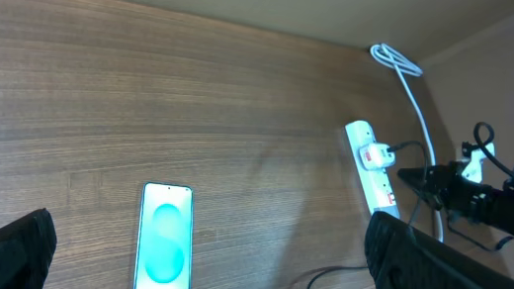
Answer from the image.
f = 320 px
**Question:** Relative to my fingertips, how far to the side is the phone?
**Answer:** 6.3 cm to the left

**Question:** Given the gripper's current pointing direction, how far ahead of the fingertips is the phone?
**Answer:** 22.5 cm

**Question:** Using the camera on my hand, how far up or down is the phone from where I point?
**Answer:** 24.8 cm down

